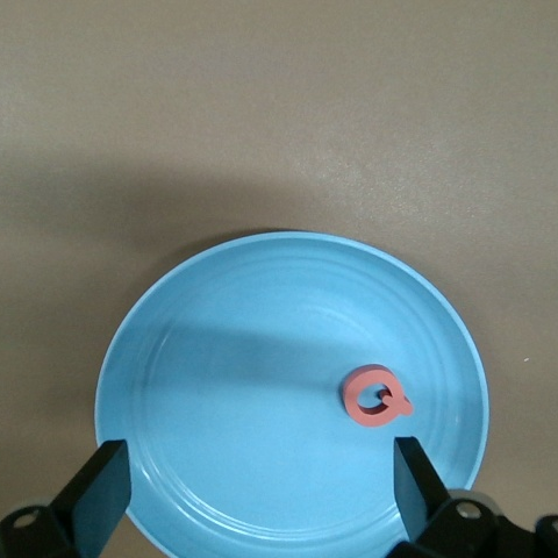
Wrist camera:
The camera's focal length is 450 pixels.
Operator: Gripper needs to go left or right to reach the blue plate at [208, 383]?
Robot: left
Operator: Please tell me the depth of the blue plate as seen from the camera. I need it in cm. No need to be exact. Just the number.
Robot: 24
